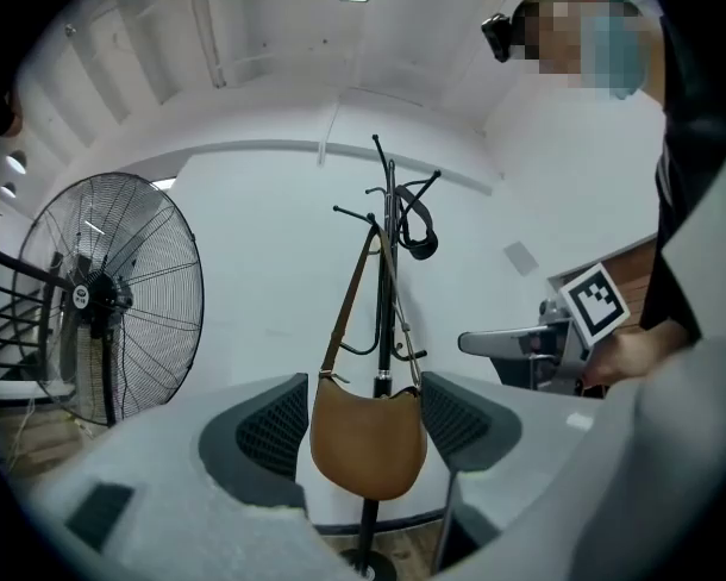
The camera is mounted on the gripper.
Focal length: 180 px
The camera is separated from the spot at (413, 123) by 114.3 centimetres.
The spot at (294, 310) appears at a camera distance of 71.9 centimetres.
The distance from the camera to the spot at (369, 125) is 104.1 centimetres.
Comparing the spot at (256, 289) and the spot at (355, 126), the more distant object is the spot at (355, 126).
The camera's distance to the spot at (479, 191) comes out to 111.7 centimetres.
